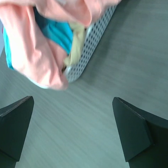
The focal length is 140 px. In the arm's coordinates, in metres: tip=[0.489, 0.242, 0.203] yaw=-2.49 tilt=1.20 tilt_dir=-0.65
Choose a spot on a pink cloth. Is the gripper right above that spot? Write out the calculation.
Pink cloth: pixel (37, 58)
Where the gripper would land: (121, 108)
Gap right in the picture ≈ -0.094 m
Gap up in the picture ≈ 0.080 m
Picture right, in the arm's axes = (cos(yaw), sin(yaw)) = (cos(-2.49), sin(-2.49)) = (-0.795, -0.606)
Picture up, in the arm's axes = (-sin(yaw), cos(yaw)) = (0.606, -0.795)
Move = gap right * picture right + gap up * picture up = -0.094 * (-0.795, -0.606) + 0.080 * (0.606, -0.795) = (0.123, -0.007) m
New position = tip + move = (0.489, 0.242) + (0.123, -0.007) = (0.612, 0.235) m
Length of the move = sqrt(0.123^2 + (-0.007)^2) = 0.123 m
Lined up (within 0.02 m)? 0.123 >= 0.02, so no
